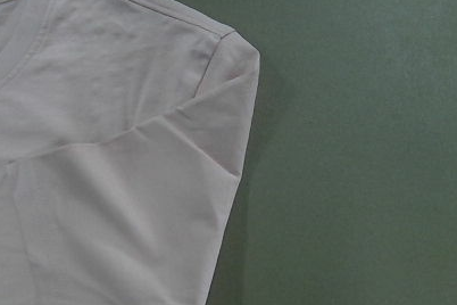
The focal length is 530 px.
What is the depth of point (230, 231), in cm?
30.6
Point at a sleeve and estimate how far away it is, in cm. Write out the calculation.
Position in the image: (123, 215)
Edge pixels: (17, 214), (220, 242)
Size in pixels = sqrt((220 - 17)^2 + (242 - 214)^2) = 205 px
Real size ≈ 13.1 cm
Depth = focal length * real size / size in pixels = 530 * 13.1 / 205 = 33.9 cm
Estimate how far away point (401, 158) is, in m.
0.294
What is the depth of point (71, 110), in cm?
33.9
